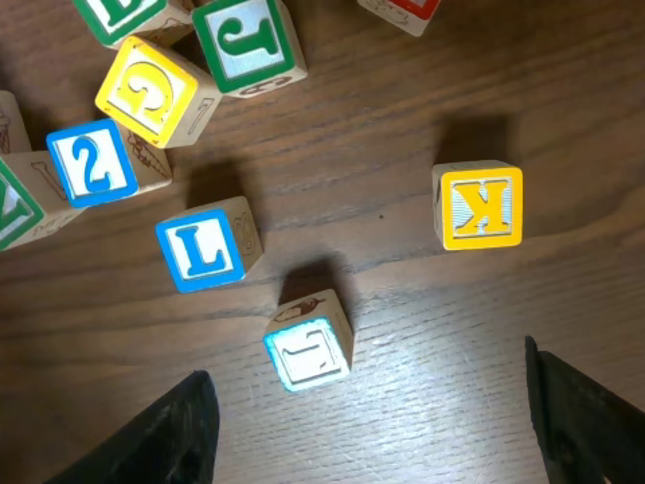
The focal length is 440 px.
Which side of the image, right or left, is farther from the cube near (476, 186)?
A) right
B) left
Answer: B) left
In a horizontally flipped copy of this image, which side of the cube near (476, 186) would the block near (246, 28) be on, right or left?
A) left
B) right
Answer: B) right
